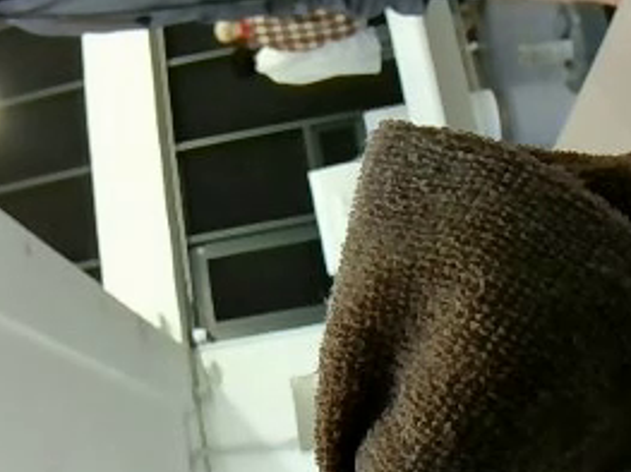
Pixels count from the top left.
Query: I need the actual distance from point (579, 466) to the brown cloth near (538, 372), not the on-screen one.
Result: approx. 0.7 inches
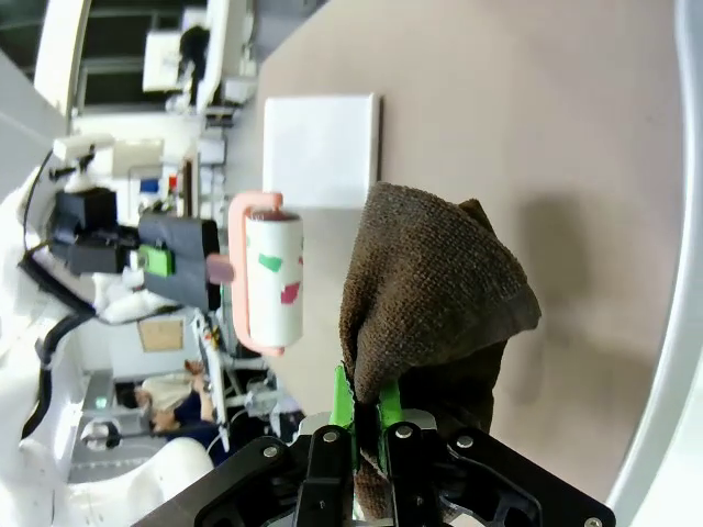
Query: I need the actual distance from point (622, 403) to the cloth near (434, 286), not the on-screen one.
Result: approx. 5.6 inches
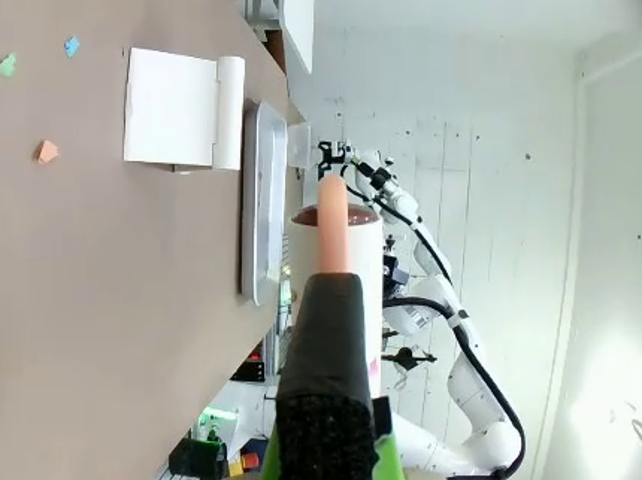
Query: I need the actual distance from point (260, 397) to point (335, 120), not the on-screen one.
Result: approx. 122.5 inches
